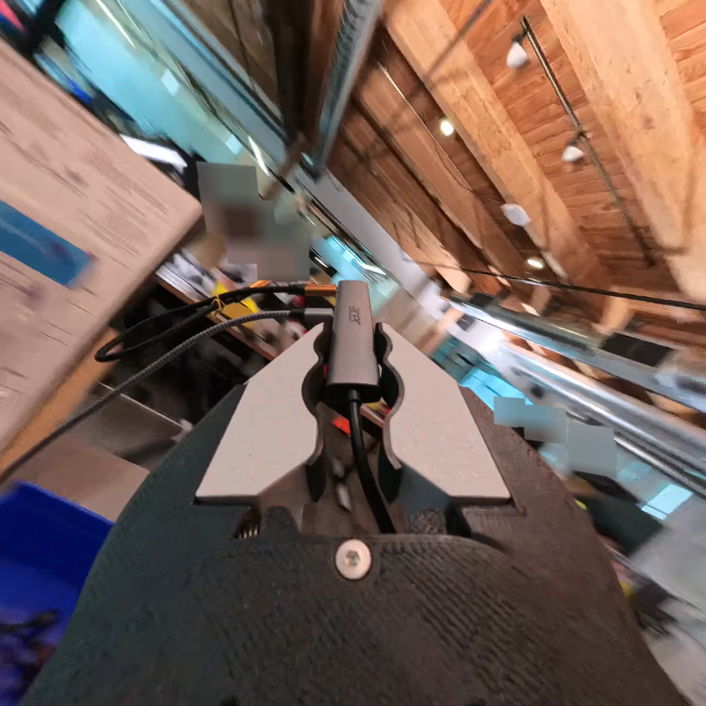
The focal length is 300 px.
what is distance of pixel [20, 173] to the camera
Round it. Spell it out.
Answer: Thirty-six centimetres.
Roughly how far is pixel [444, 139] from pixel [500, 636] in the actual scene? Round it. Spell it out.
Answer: Four hundred sixty-seven centimetres.
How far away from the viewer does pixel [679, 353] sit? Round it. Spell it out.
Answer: Two hundred sixty-eight centimetres.
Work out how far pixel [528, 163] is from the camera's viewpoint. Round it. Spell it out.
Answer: Two hundred ninety-one centimetres.
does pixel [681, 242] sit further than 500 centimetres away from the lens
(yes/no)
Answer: No.
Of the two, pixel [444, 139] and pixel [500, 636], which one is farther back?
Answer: Pixel [444, 139].
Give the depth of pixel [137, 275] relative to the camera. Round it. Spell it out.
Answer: Forty-two centimetres.
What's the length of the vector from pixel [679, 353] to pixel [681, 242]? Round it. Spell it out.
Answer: One hundred sixteen centimetres.
